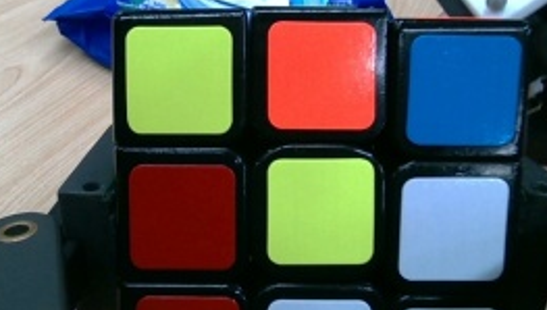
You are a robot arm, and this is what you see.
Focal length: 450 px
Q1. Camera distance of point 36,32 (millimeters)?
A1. Point 36,32 sits about 277mm away.

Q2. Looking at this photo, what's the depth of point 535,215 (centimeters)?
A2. 7.6cm or so.

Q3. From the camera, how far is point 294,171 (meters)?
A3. 0.068m or so.

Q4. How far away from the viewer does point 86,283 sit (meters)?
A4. Maybe 0.077m.

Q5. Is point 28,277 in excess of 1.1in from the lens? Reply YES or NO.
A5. YES

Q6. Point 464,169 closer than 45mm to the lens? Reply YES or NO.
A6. NO

